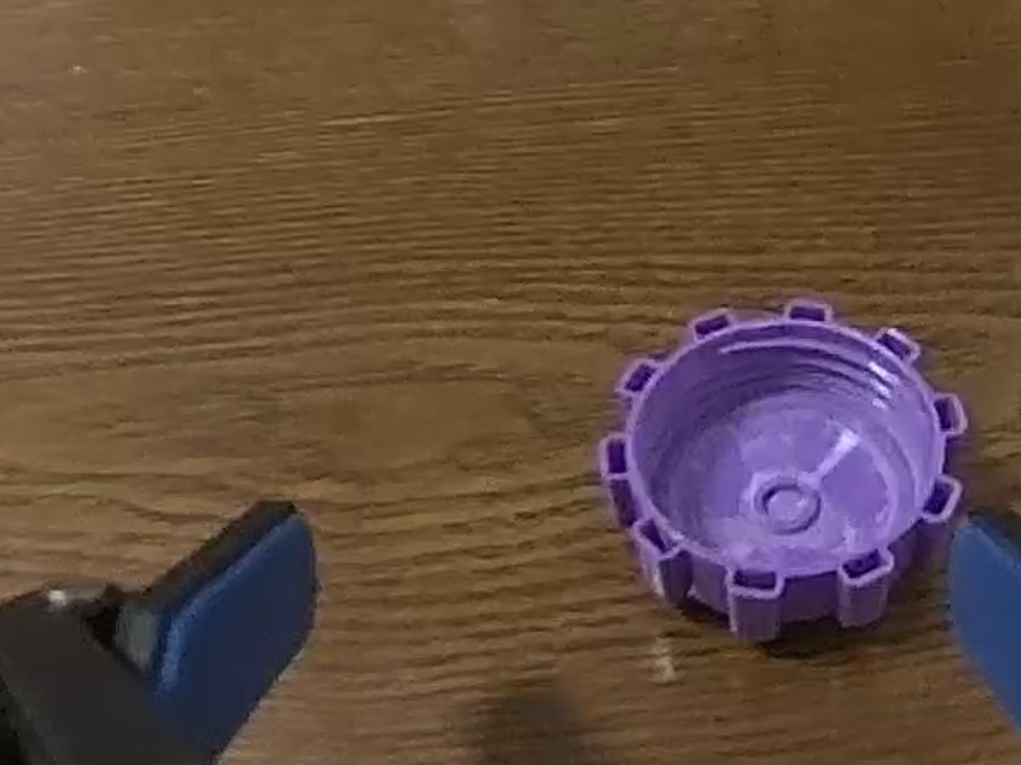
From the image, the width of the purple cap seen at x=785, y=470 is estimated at 0.05 m.
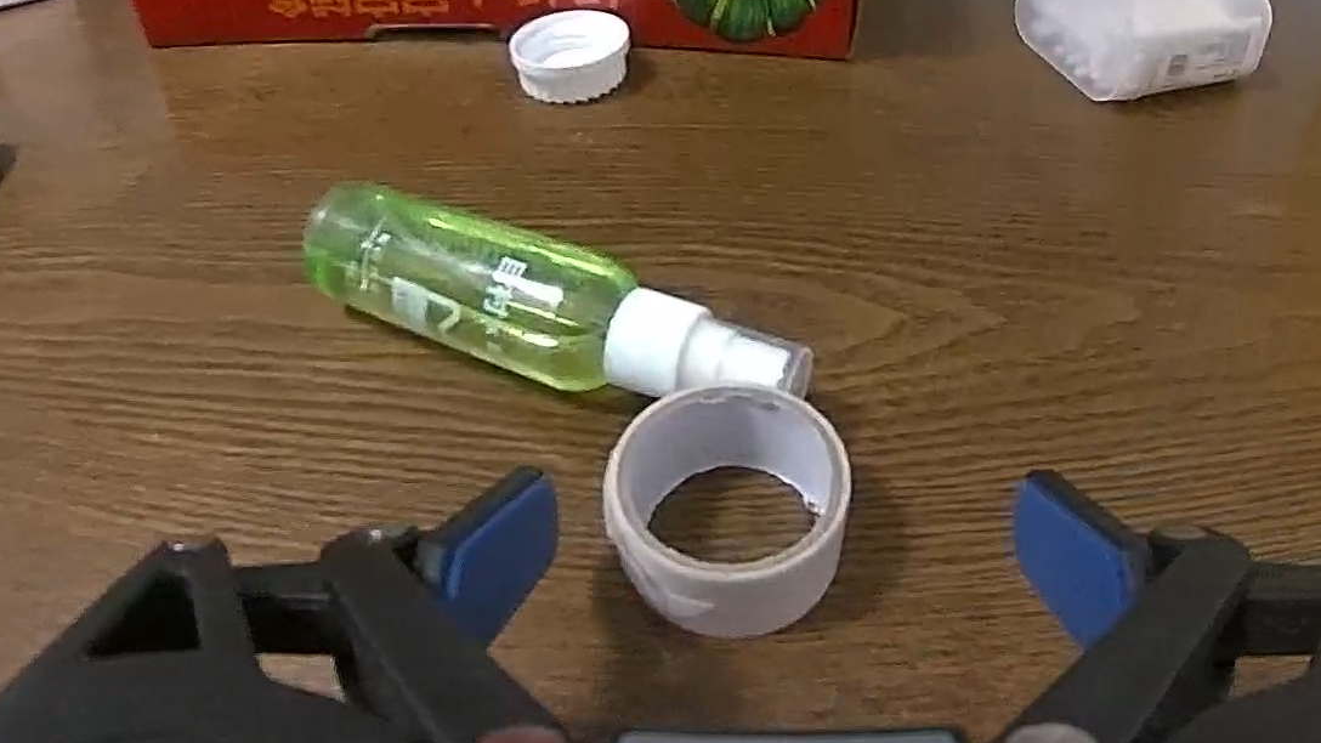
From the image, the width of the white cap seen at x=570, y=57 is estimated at 0.04 m.
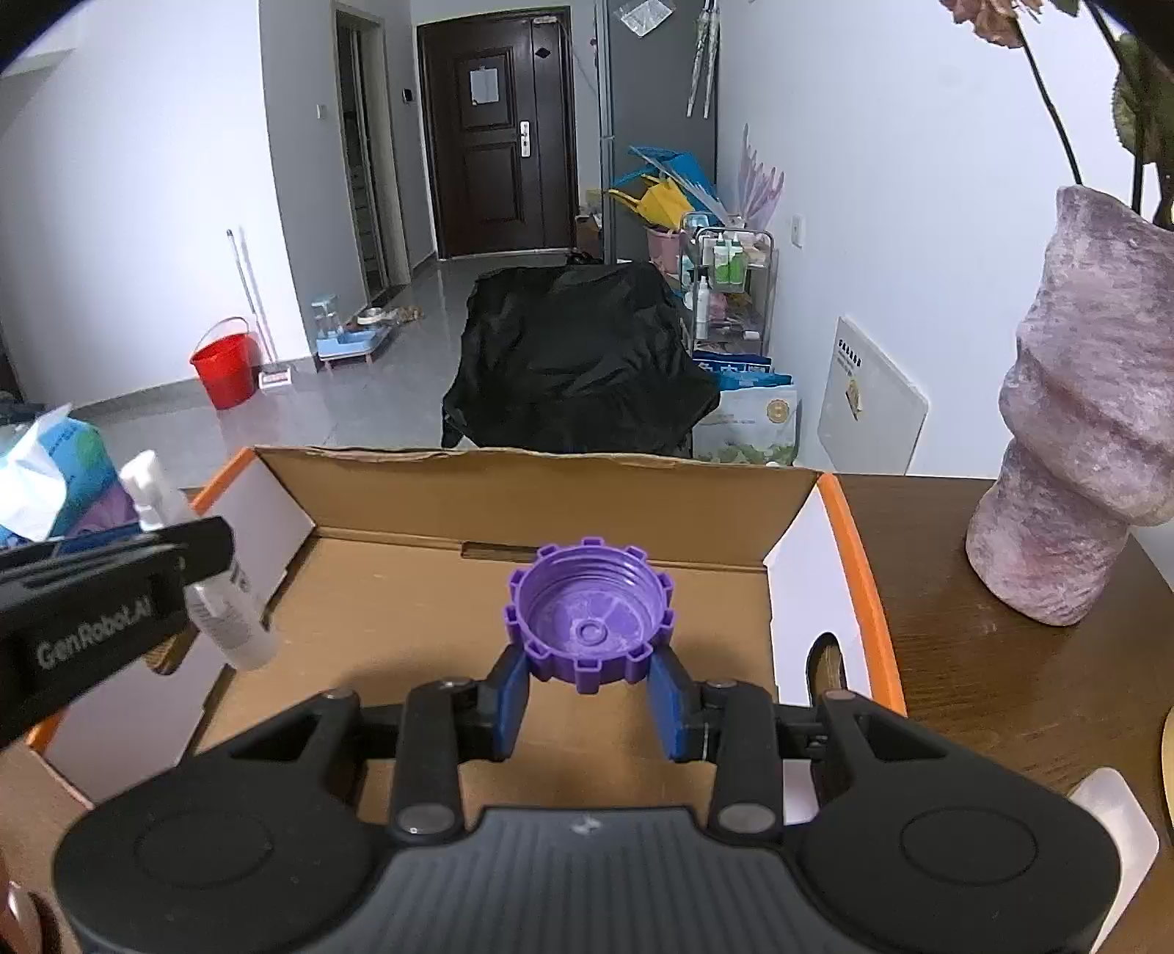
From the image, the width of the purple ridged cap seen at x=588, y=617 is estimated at 0.05 m.
